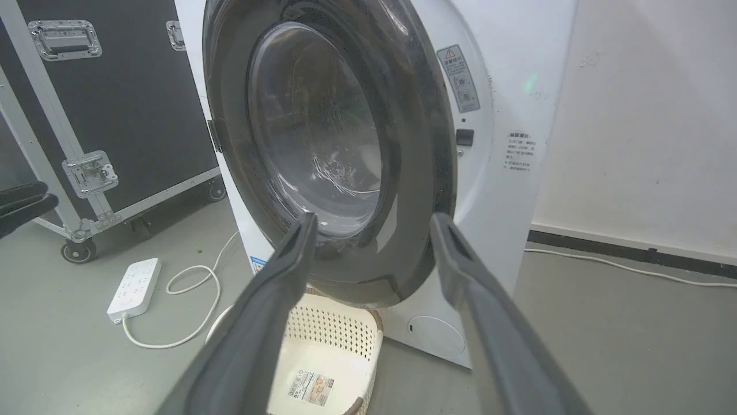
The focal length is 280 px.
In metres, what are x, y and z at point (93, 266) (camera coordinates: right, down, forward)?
(-1.023, 0.145, 1.002)

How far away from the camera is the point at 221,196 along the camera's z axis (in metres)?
1.410

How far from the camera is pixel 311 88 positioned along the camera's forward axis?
0.484 m

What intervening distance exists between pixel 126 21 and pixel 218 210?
0.748m

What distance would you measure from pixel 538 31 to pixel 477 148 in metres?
0.145

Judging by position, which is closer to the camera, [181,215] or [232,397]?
[232,397]

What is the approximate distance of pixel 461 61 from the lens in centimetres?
36.0

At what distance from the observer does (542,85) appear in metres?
0.319

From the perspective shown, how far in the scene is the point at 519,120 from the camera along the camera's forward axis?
345mm

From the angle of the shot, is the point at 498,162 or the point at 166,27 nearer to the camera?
the point at 498,162

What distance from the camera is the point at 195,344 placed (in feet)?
2.272

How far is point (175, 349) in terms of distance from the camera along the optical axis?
69.6 cm

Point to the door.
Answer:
[414,144]

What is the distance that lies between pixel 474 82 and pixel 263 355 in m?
0.398

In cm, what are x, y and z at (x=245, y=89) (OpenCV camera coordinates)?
(-21.6, -24.0, 48.7)

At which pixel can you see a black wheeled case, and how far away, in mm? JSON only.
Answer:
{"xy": [116, 86], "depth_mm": 887}

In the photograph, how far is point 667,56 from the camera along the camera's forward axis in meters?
0.614

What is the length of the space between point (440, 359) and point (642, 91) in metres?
0.814
